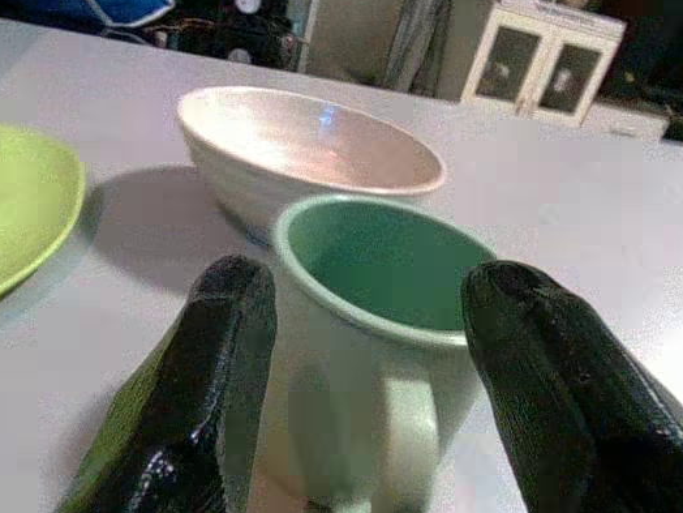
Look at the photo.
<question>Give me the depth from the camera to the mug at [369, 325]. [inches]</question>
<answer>5.1 inches</answer>
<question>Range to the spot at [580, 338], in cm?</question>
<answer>7.1 centimetres</answer>
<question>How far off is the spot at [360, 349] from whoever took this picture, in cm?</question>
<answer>13.2 centimetres</answer>
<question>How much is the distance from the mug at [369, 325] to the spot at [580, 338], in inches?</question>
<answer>2.5 inches</answer>
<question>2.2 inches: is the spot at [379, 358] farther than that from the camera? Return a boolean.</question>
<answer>true</answer>
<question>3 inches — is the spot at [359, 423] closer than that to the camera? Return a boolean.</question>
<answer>false</answer>
